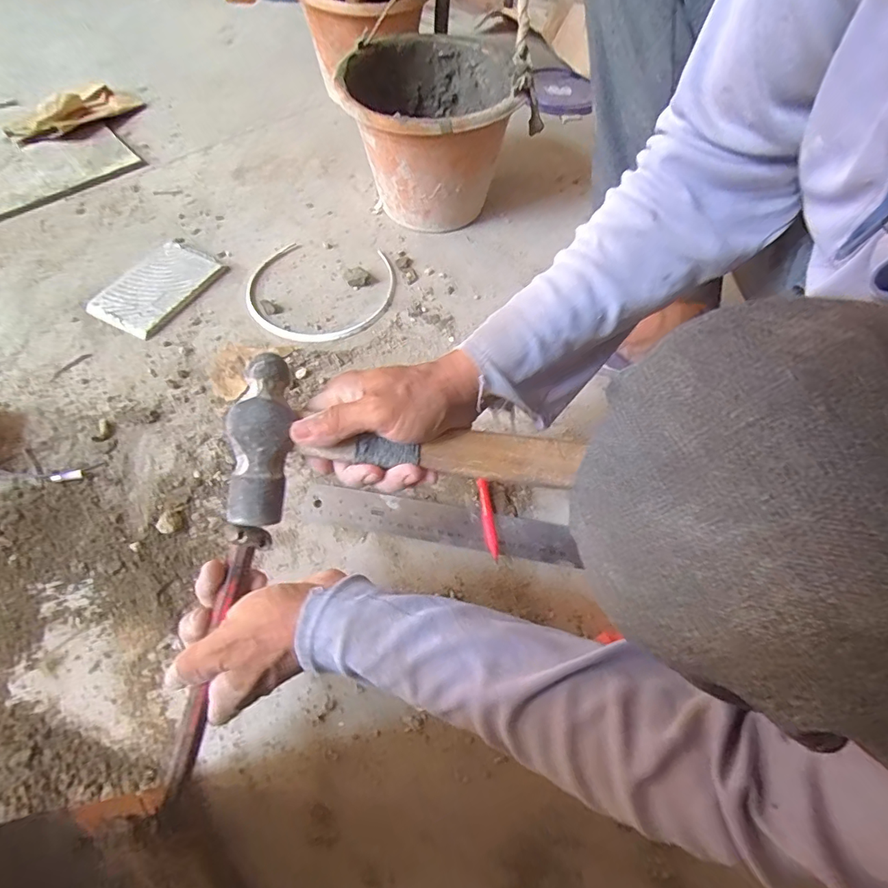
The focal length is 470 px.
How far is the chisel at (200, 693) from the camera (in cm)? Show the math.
Edge pixels: (257, 528), (164, 804)
True size ≈ 18.5 cm
Size in pixels = √((257 − 164)² + (804 − 528)²) = 291 px
Distance from the camera = focal length × true size ÷ size in pixels = 470 × 18.5 ÷ 291 = 29.9 cm
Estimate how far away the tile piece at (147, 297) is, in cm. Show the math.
Edge pixels: (109, 325), (202, 252)
True size ≈ 15.5 cm
Size in pixels = √((202 − 109)² + (325 − 252)²) = 118 px
Distance from the camera = focal length × true size ÷ size in pixels = 470 × 15.5 ÷ 118 = 61.7 cm
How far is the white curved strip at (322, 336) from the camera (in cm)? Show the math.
Edge pixels: (245, 289), (394, 298)
True size ≈ 20.0 cm
Size in pixels = √((394 − 245)² + (298 − 289)²) = 149 px
Distance from the camera = focal length × true size ÷ size in pixels = 470 × 20.0 ÷ 149 = 63.1 cm
